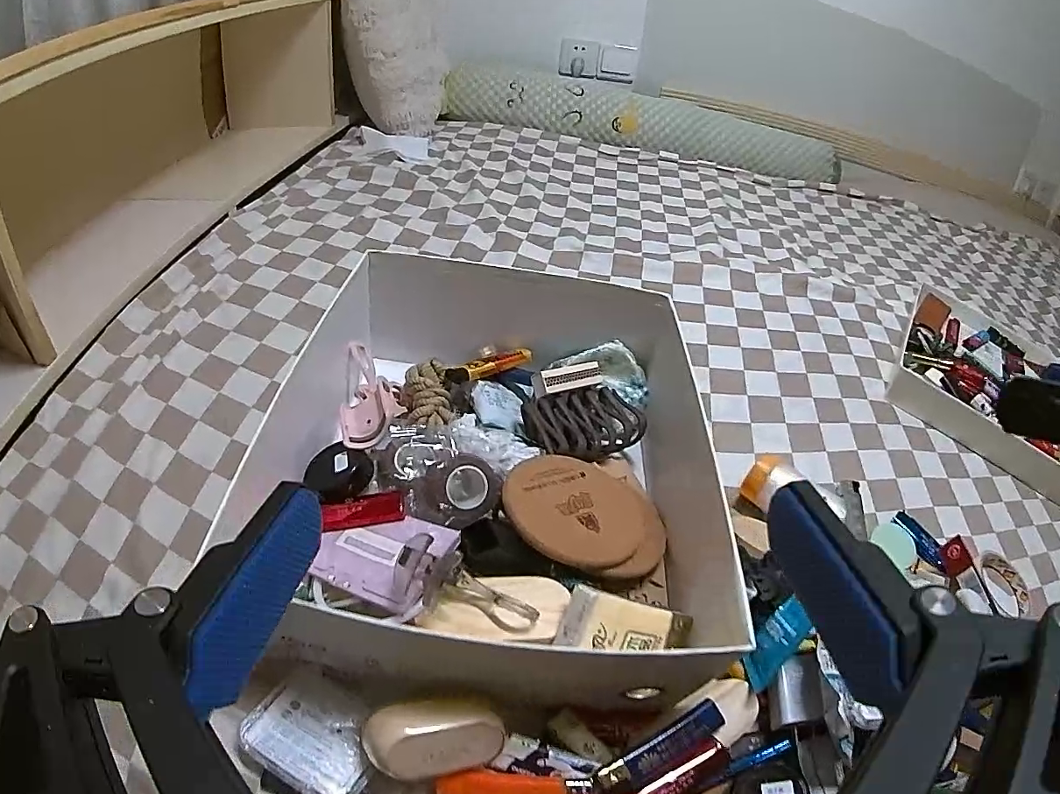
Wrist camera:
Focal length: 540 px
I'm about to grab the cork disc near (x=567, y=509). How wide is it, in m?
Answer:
0.10
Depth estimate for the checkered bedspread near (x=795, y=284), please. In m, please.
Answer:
0.68
